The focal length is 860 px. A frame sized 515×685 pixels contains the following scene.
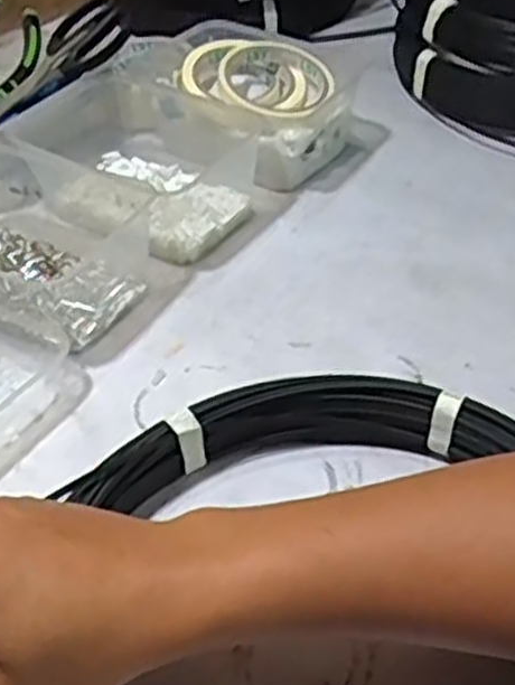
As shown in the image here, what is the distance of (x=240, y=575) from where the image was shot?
32.1cm

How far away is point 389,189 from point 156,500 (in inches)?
13.99

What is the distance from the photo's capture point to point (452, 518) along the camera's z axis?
0.32 metres

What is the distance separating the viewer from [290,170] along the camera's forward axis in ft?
2.31

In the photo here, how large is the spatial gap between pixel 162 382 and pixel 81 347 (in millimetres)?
68

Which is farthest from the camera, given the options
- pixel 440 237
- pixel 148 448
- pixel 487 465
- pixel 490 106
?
pixel 490 106

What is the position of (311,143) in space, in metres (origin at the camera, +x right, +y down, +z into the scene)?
(0.045, -0.156, 0.702)

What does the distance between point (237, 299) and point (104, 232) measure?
0.439 feet

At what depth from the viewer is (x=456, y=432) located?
1.493ft

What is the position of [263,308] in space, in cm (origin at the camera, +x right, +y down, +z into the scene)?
(0.5, -2.2, 60.0)

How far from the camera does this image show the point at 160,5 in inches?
35.92

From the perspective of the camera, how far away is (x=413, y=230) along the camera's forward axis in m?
0.66

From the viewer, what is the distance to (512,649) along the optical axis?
318mm

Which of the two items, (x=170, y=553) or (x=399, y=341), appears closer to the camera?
(x=170, y=553)

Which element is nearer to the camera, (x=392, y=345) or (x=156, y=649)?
(x=156, y=649)

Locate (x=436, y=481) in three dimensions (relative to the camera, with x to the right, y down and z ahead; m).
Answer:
(0.073, 0.057, 0.341)

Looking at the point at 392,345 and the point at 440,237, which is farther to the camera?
the point at 440,237

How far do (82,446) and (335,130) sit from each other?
1.157 feet

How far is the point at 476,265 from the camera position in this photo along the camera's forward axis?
1.998 ft

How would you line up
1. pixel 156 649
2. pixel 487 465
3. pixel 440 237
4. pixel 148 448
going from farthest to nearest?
pixel 440 237
pixel 148 448
pixel 487 465
pixel 156 649

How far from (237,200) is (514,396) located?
0.28 metres

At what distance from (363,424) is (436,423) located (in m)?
0.04

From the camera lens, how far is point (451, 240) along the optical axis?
2.074 feet
